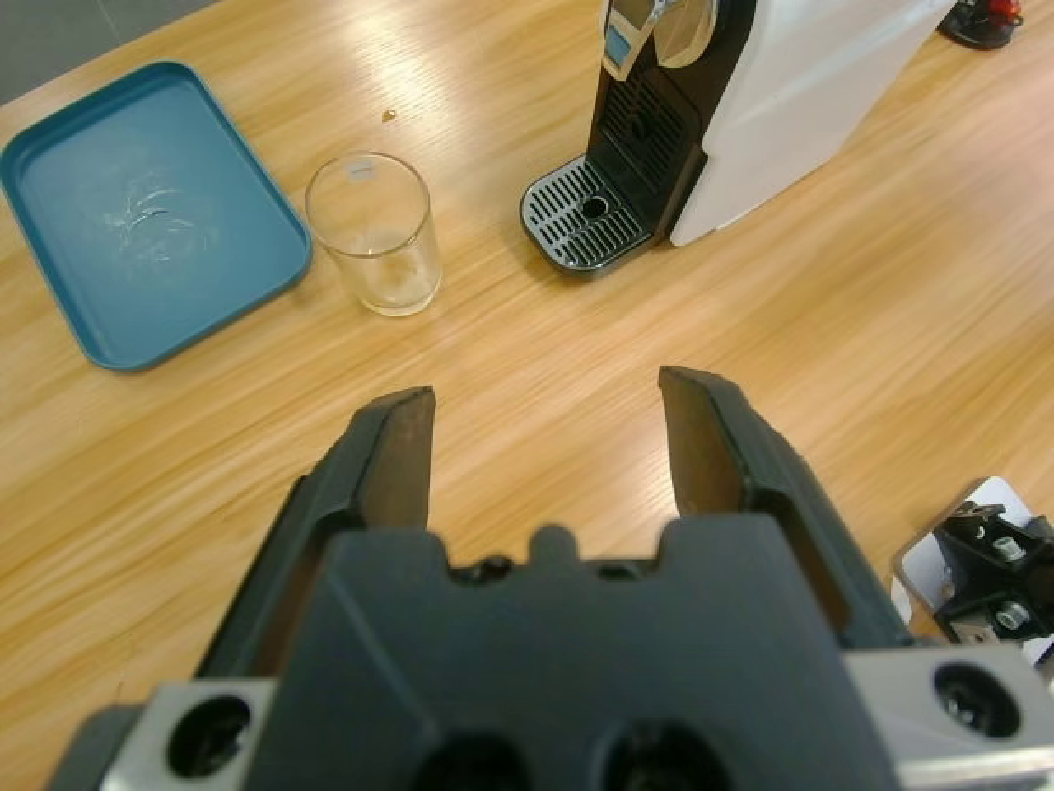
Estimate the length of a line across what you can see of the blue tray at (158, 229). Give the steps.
Physical size: about 17.2 cm
Edges: (43, 273), (253, 155)
Apparent size = sqrt((253 - 43)^2 + (273 - 155)^2) = 241 px
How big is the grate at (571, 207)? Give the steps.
Physical size: about 8.2 cm
Edges: (549, 175), (609, 263)
Apparent size = sqrt((609 - 549)^2 + (263 - 175)^2) = 107 px
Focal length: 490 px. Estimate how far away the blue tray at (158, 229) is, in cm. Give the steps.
Depth = focal length * physical size / apparent size = 490 * 17.2 / 241 = 35.0 cm
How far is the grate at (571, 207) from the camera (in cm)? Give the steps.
Depth = focal length * physical size / apparent size = 490 * 8.2 / 107 = 37.6 cm
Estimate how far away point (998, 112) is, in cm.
43.9
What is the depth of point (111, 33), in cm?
131.7
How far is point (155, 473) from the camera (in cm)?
32.1
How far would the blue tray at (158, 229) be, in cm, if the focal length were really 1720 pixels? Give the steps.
Depth = focal length * physical size / apparent size = 1720 * 17.2 / 241 = 122.8 cm
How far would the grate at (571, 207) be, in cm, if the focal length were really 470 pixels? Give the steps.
Depth = focal length * physical size / apparent size = 470 * 8.2 / 107 = 36.0 cm
